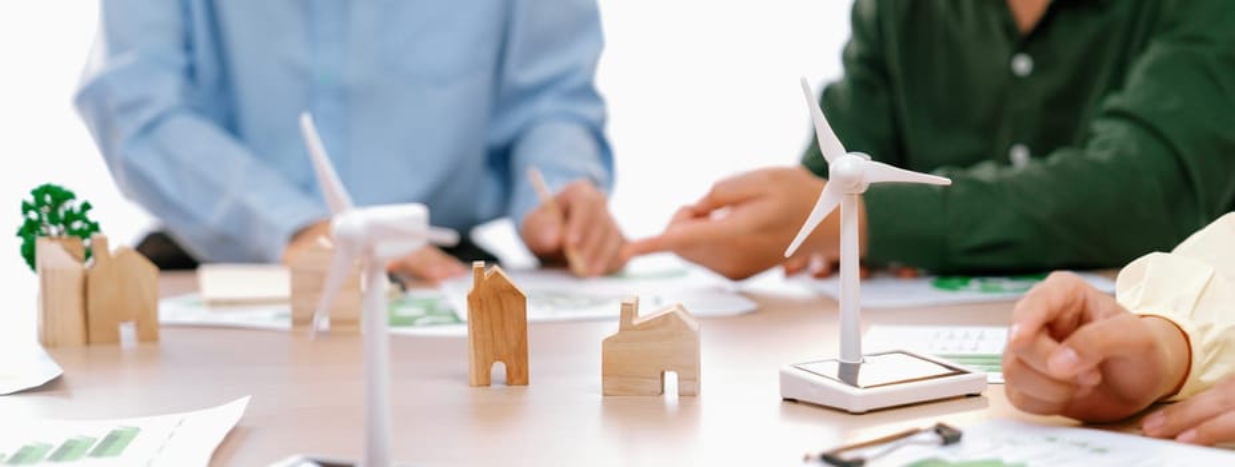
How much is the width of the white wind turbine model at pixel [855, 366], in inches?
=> 4.0
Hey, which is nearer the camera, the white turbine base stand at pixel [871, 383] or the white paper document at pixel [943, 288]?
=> white turbine base stand
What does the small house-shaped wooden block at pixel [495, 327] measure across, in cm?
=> 3.2
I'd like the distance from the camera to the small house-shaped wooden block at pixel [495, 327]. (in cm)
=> 101.9
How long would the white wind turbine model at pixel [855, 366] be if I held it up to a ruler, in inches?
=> 6.8
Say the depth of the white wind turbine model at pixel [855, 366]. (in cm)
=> 97.9
